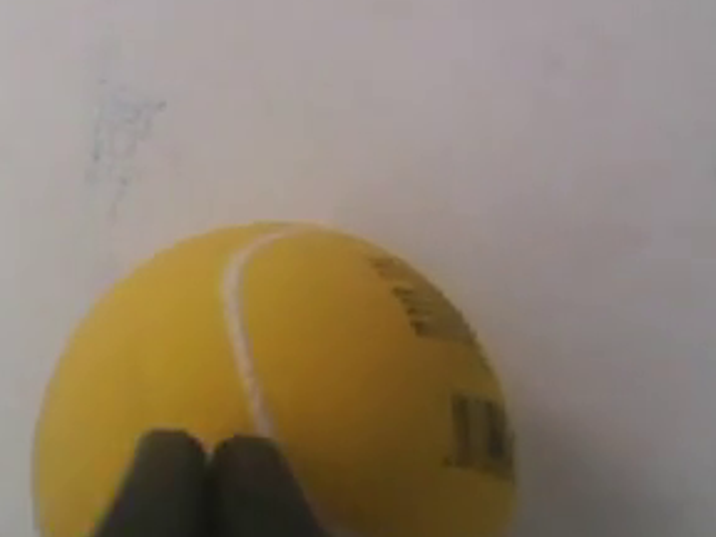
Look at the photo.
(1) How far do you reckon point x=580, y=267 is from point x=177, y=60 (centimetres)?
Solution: 6.8
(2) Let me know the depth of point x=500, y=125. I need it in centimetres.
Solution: 18.4
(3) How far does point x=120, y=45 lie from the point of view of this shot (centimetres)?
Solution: 19.1
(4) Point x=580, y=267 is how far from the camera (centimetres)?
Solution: 18.3
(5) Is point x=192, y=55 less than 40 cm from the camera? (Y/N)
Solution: Y
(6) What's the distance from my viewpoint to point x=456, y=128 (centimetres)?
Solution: 18.4
